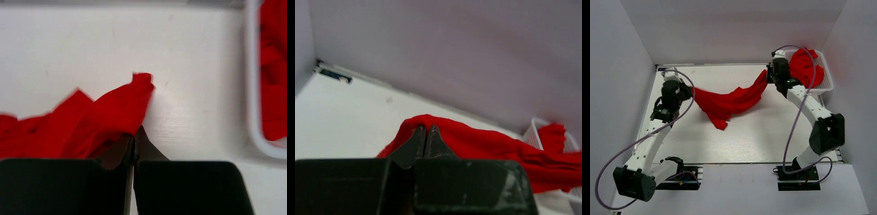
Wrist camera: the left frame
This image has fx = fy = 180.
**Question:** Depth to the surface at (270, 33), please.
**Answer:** 11.7 in from the camera.

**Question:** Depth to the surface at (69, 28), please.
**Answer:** 15.6 in from the camera.

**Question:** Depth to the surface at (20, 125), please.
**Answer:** 13.4 in from the camera.

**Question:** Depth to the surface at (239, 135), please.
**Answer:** 13.2 in from the camera.

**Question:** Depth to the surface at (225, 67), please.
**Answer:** 14.1 in from the camera.

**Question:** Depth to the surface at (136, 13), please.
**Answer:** 15.4 in from the camera.

